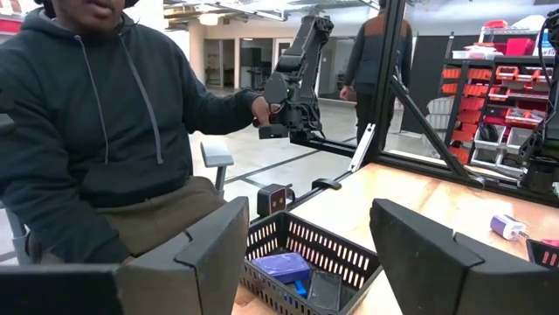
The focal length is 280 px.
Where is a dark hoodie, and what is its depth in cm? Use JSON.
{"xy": [111, 97], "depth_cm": 44.8}
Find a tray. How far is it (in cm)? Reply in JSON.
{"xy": [280, 234], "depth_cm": 38.8}
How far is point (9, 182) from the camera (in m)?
0.366
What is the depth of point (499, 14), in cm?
340.6
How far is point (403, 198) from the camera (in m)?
0.583
